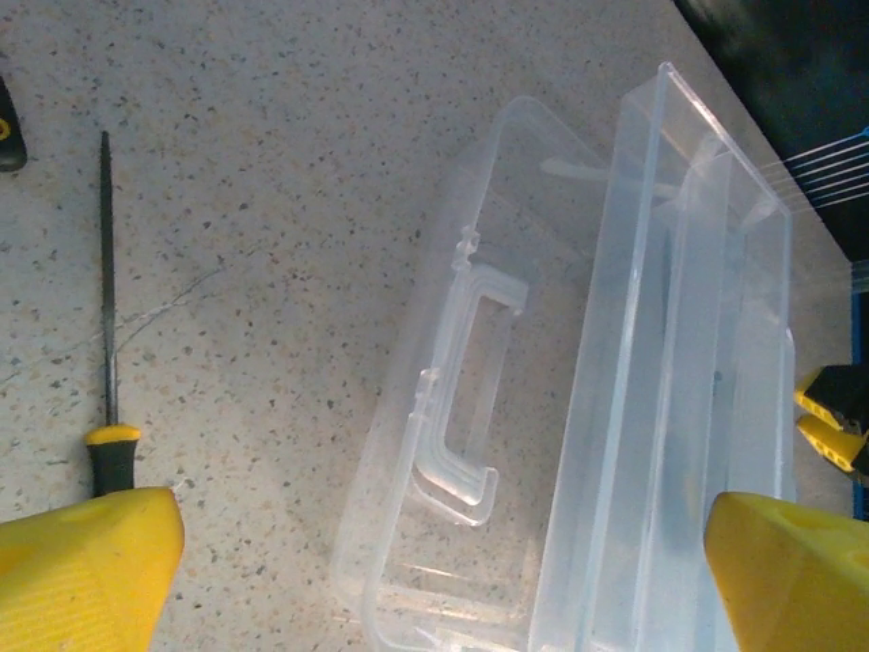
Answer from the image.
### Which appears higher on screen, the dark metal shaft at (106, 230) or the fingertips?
the dark metal shaft at (106, 230)

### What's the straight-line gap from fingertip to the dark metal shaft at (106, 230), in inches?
6.9 in

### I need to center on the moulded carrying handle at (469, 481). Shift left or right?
right

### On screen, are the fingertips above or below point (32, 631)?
above

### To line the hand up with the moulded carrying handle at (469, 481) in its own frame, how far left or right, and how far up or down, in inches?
0.6 in right / 4.9 in down

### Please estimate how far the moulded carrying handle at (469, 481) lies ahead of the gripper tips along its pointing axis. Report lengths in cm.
14.1 cm

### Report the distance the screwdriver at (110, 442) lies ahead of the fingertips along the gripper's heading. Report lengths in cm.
7.3 cm

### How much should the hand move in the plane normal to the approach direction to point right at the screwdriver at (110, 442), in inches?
4.5 in left / 1.8 in down

